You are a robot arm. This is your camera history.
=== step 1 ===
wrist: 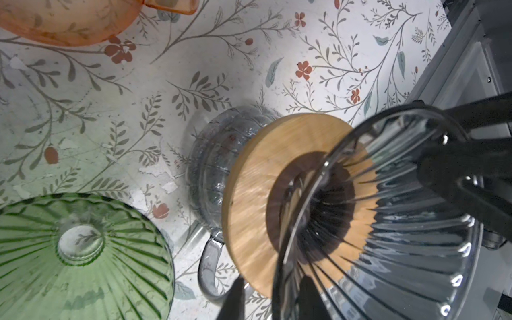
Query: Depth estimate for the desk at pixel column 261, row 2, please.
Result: 9 inches.
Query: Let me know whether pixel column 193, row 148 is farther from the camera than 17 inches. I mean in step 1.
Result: no
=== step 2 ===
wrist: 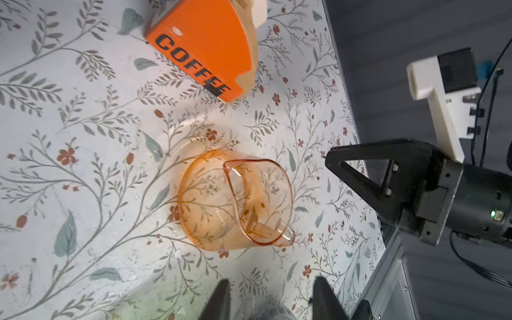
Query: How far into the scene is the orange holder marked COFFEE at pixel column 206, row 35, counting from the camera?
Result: 9 inches or so.
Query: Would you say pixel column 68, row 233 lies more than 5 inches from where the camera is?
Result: yes
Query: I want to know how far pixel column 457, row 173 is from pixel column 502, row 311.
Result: My estimate is 24 inches.
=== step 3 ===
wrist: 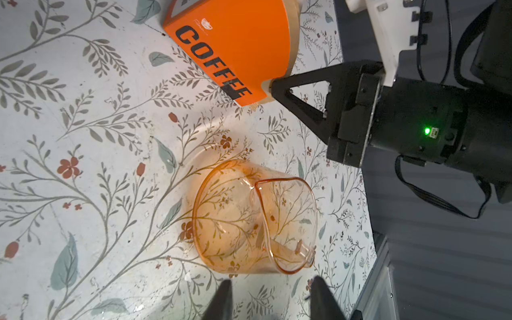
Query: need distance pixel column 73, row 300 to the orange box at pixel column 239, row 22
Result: Approximately 8 inches.
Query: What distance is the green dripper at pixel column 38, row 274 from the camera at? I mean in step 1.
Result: The green dripper at pixel column 38, row 274 sits about 7 inches away.
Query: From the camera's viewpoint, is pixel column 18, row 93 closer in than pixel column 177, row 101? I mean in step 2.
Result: yes
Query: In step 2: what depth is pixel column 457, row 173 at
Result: Its depth is about 8 inches.
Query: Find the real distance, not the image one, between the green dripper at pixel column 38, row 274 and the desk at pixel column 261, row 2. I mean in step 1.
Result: 10 inches
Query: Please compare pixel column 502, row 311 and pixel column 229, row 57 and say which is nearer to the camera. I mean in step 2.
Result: It looks like pixel column 229, row 57 is nearer.
